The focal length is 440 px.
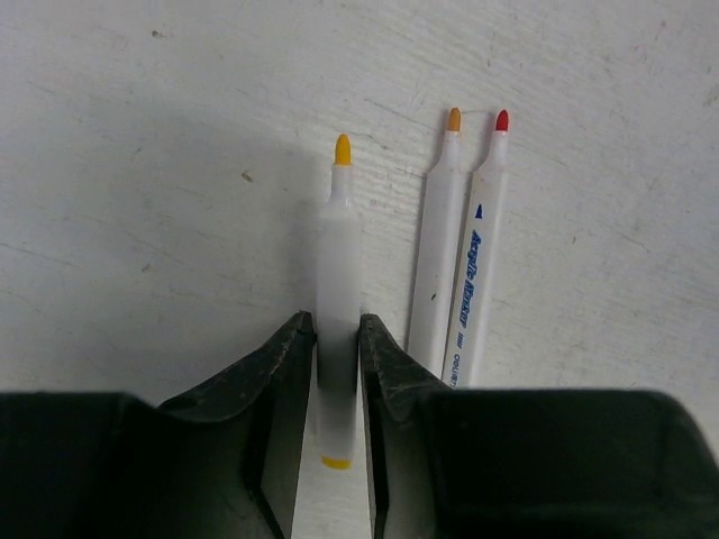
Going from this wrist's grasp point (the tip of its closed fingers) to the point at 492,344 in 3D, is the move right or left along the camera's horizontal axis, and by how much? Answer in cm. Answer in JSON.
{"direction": "right", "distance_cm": 5.9}

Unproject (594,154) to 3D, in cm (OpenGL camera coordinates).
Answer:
(8.8, 4.3, -15.8)

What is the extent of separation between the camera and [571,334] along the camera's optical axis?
171 millimetres

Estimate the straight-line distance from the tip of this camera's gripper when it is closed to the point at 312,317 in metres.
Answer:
0.008

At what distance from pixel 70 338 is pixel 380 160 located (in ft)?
0.379

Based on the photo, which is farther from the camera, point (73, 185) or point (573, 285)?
point (573, 285)

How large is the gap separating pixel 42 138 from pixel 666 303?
0.750ft

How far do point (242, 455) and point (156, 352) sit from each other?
3.55 inches

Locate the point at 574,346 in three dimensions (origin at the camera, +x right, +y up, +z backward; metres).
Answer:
(0.088, -0.029, -0.172)

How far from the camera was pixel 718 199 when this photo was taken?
17.0cm

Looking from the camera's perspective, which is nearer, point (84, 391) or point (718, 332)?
point (84, 391)

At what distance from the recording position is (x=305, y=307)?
0.151m

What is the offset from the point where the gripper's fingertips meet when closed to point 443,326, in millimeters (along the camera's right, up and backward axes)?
(37, -1, -3)

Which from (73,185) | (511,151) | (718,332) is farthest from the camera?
(718,332)

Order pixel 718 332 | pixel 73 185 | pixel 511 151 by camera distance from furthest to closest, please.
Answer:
1. pixel 718 332
2. pixel 511 151
3. pixel 73 185

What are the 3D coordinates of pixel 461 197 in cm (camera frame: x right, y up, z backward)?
(3.7, 2.6, -14.7)

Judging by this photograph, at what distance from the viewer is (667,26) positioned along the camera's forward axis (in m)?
0.153

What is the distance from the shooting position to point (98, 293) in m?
0.139

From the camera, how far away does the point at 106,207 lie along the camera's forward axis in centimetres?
13.4

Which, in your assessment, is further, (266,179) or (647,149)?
(647,149)

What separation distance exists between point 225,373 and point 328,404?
2.33 inches

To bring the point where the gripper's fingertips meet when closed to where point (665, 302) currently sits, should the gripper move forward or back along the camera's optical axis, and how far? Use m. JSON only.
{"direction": "forward", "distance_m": 0.026}

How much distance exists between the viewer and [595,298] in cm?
16.9

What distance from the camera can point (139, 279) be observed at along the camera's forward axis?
14.0 centimetres

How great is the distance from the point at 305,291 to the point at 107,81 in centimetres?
8.7

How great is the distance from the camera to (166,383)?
0.486 ft

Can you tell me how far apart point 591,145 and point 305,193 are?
0.104 metres
